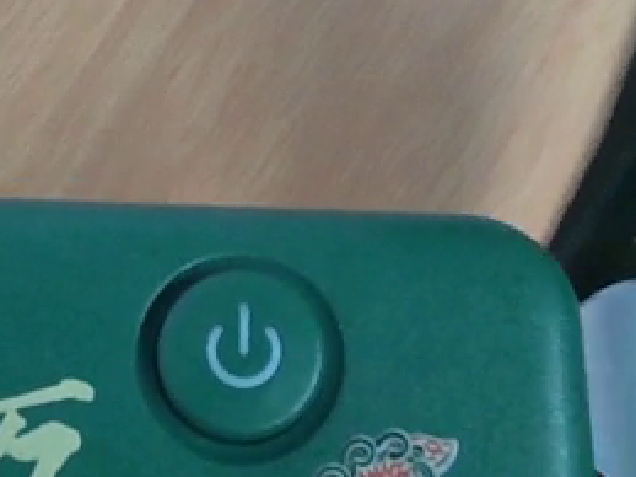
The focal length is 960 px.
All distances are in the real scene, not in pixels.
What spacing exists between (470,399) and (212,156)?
5.87 inches

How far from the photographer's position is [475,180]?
230 mm

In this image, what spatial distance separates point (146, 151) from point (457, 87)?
79 mm

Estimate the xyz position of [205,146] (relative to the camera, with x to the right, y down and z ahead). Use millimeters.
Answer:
(-26, -21, 216)

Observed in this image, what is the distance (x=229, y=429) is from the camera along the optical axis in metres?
0.07

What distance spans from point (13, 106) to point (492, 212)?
4.41 inches

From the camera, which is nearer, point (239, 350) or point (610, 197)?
point (239, 350)

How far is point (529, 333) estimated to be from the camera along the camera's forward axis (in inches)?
3.01

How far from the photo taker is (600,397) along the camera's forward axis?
0.13 m

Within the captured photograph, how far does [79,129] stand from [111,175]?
13mm

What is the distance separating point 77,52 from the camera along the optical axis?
0.708 feet

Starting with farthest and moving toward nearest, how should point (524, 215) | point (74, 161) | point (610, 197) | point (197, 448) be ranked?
point (524, 215) > point (74, 161) > point (610, 197) > point (197, 448)

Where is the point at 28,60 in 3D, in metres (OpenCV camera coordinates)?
(-0.066, -0.041, 0.212)

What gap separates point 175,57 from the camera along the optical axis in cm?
22.1

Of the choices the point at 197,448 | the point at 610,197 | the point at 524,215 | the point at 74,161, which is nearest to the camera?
the point at 197,448

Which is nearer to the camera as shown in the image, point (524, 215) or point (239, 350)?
point (239, 350)

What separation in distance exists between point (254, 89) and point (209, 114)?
0.50 inches

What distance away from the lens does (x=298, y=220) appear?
0.08 meters

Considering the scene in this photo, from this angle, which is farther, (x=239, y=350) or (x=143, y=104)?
(x=143, y=104)

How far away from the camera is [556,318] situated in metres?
0.08

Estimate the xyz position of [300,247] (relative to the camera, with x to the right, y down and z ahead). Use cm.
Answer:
(-0.1, 0.1, 7.6)

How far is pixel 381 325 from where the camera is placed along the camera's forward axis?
7.5 cm
